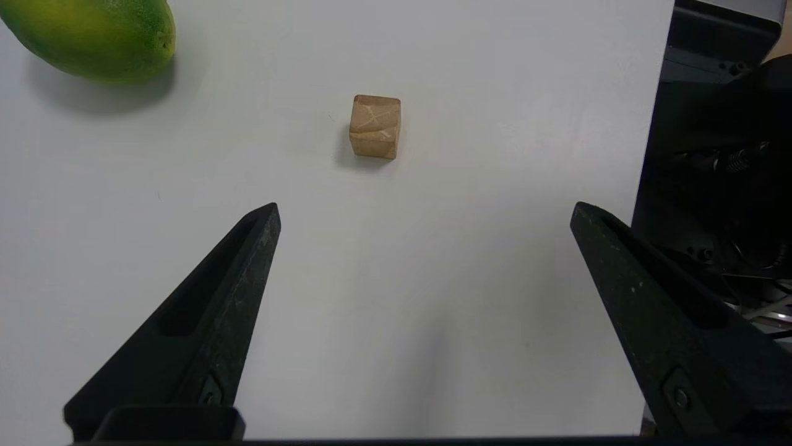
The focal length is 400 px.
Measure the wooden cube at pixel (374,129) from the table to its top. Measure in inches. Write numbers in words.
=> one inch
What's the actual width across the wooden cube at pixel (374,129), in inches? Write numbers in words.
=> one inch
